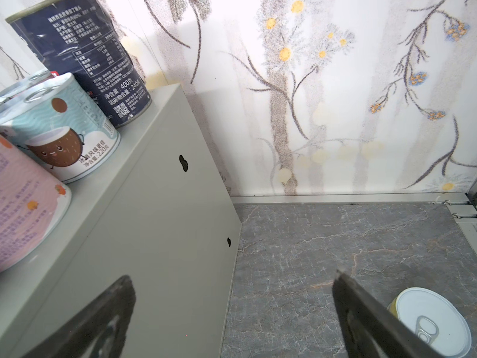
In your own frame, how far and which ways do you need to move to touch the yellow can at (432, 322)? Round it.
27 centimetres right, 20 centimetres down and 9 centimetres forward, relative to the hand.
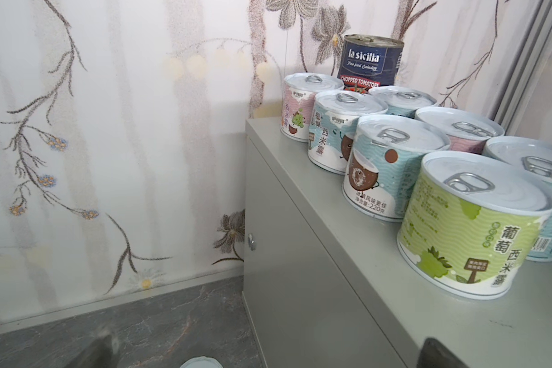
In your own frame, how far and which ways do you need to move to touch the tomato can at (372, 59)? Round it.
13 centimetres right, 4 centimetres up and 32 centimetres forward, relative to the hand.
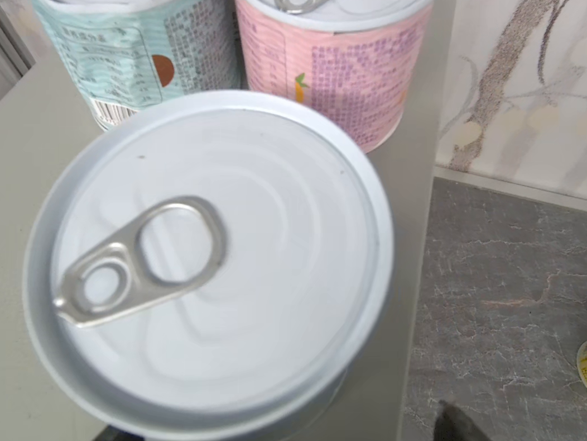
In your own frame, how far and which ways do you need to move to touch the teal can? Round it.
2 centimetres left, 4 centimetres up and 0 centimetres forward, relative to the hand.
